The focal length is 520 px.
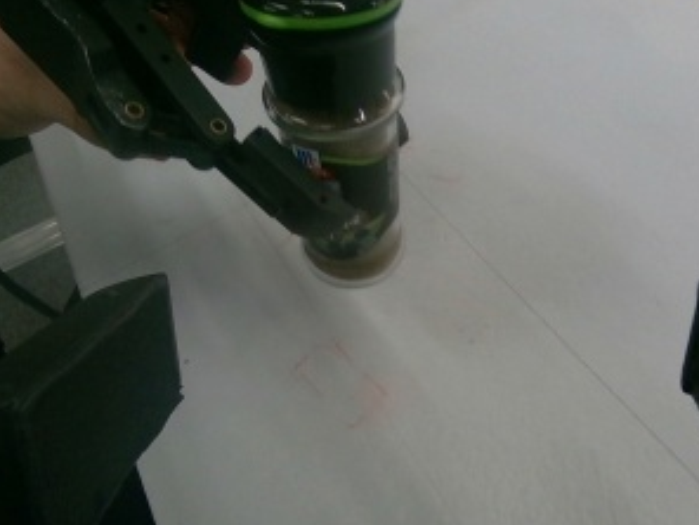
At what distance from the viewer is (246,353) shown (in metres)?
0.27

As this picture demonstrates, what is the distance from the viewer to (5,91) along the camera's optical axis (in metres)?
0.17

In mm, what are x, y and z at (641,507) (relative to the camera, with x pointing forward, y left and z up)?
(202, -120, -100)

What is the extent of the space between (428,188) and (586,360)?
135 mm

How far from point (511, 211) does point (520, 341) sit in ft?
0.27

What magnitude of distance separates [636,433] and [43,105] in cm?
26.3

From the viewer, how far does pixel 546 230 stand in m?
0.28

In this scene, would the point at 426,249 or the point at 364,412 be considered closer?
the point at 364,412

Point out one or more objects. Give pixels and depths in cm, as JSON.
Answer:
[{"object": "jar", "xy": [338, 128], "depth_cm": 14.3}]

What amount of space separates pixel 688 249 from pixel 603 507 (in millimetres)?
146

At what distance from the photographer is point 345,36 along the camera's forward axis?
0.409ft

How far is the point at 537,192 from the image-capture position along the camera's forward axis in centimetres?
30.0

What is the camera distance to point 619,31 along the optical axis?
373mm

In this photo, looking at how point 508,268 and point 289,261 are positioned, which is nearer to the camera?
point 508,268

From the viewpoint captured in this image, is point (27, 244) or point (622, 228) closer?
point (622, 228)

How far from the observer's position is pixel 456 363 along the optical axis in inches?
9.79

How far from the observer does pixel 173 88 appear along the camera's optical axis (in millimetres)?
145

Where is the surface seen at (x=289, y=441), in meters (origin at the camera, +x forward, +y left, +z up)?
(0.240, 0.027, -0.082)
